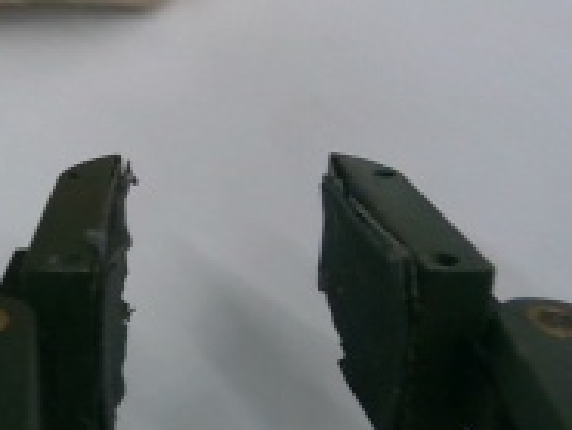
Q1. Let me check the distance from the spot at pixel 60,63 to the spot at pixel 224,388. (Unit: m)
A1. 0.090 m

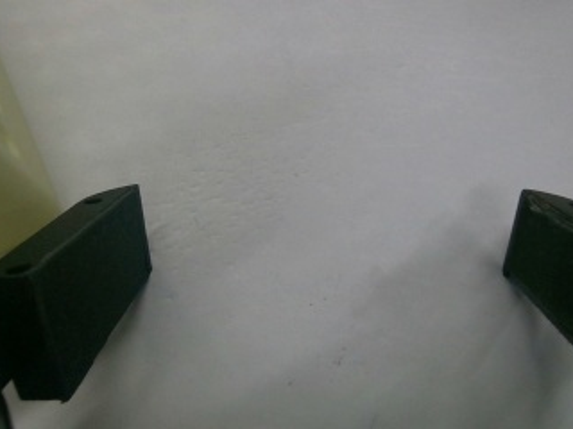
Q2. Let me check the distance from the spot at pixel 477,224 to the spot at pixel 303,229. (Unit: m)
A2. 0.047 m

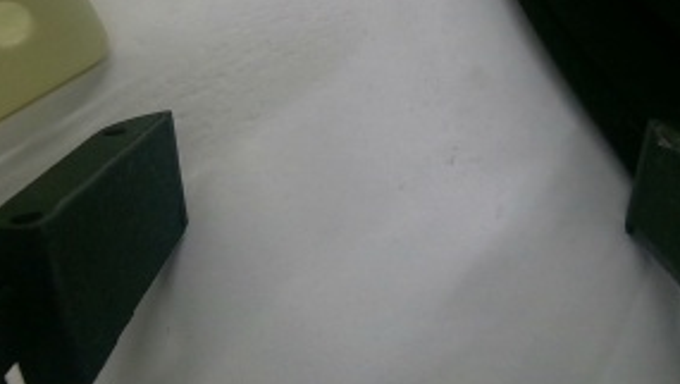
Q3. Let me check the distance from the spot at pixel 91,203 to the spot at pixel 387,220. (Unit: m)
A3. 0.051 m

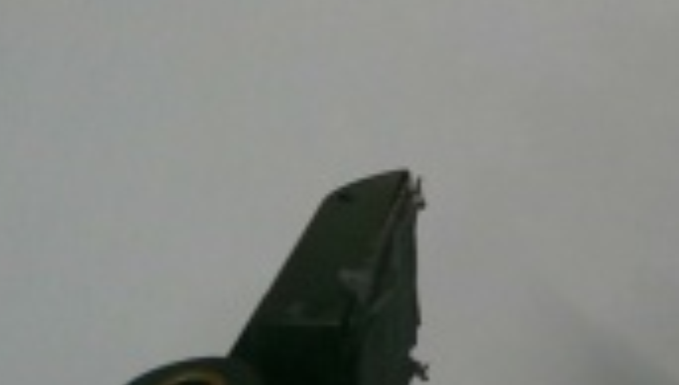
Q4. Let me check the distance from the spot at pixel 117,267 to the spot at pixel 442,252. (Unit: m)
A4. 0.062 m

